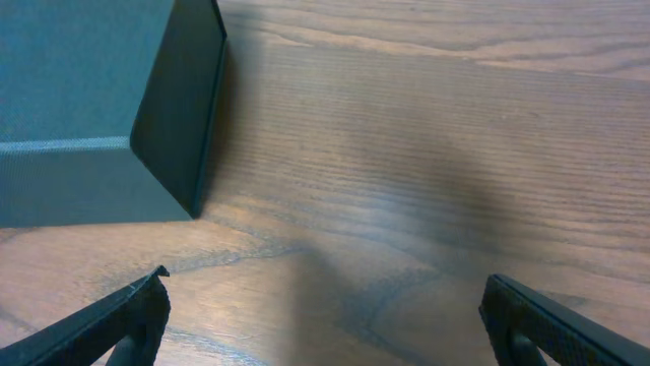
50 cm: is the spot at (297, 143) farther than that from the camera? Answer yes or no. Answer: no
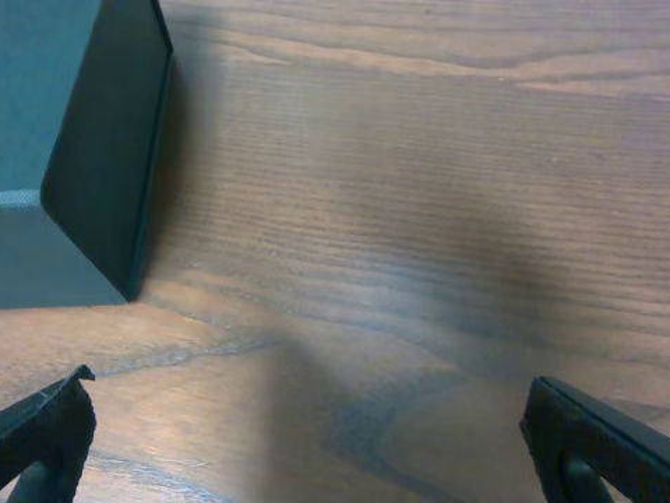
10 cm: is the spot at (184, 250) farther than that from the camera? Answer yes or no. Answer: yes
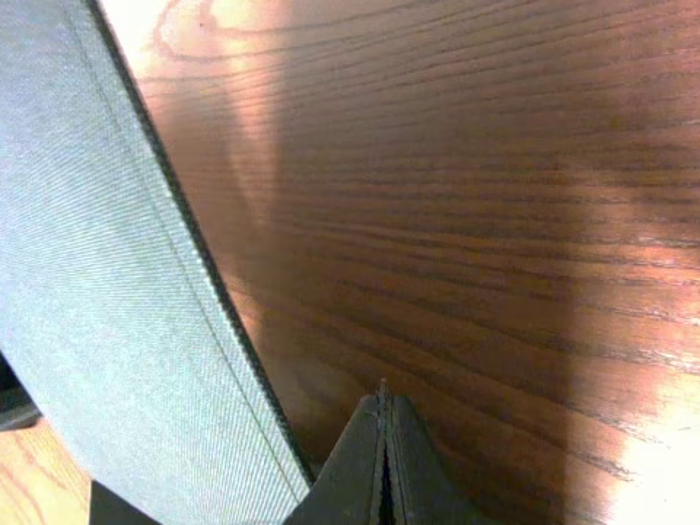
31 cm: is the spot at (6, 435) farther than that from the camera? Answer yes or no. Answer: yes
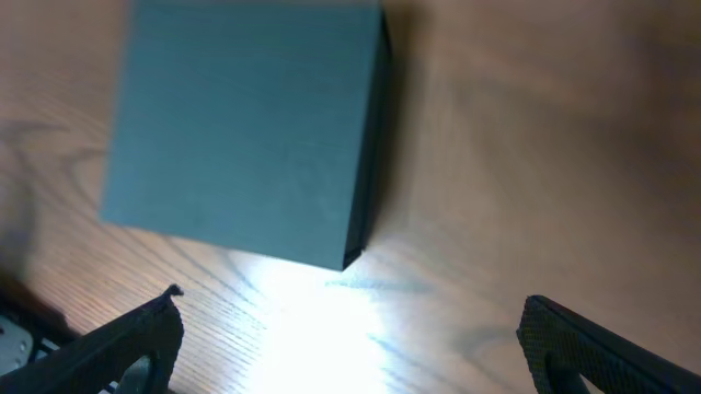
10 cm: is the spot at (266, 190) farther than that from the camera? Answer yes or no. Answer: yes
